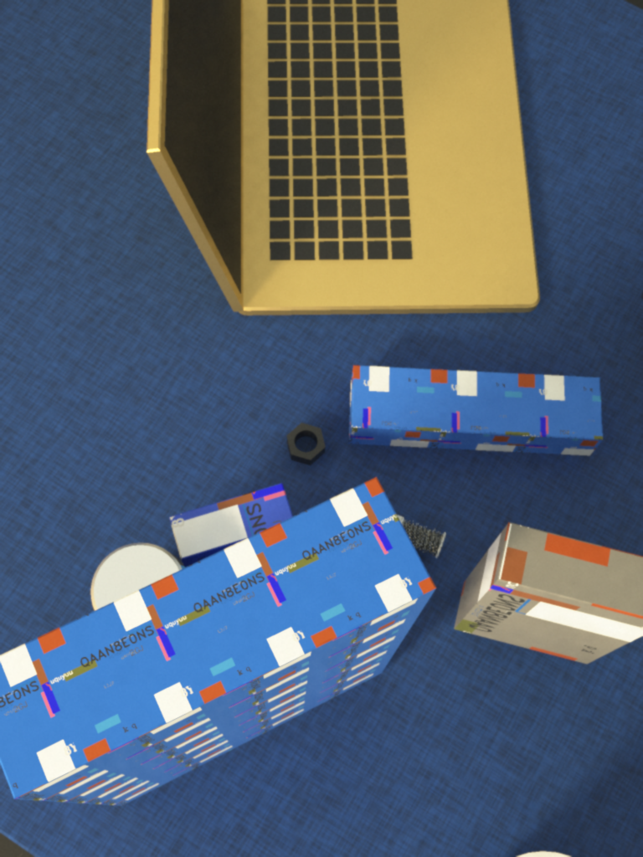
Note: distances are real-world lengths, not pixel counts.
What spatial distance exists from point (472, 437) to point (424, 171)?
0.767ft

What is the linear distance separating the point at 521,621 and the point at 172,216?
42.2 cm

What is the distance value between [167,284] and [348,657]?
1.288 feet

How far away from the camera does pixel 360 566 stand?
462 mm

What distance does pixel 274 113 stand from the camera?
0.874m

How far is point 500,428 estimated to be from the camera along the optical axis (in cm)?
76.0

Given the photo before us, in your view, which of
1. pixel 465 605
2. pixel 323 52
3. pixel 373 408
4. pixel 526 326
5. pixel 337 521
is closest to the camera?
pixel 337 521

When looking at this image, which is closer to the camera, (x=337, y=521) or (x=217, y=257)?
(x=337, y=521)

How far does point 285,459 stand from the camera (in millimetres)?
787

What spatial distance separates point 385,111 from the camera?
34.56 inches

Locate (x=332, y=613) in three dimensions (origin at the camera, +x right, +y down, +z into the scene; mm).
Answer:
(5, 79, 455)

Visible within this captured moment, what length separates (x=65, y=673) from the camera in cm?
44.3

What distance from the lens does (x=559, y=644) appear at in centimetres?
70.6

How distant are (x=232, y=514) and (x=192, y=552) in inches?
1.38

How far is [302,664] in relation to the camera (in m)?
0.480

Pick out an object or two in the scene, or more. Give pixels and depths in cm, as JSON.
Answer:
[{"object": "box", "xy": [475, 410], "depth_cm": 76.4}]

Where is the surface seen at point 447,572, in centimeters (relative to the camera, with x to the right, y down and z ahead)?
(9.0, 10.3, 76.1)

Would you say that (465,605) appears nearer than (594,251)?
Yes
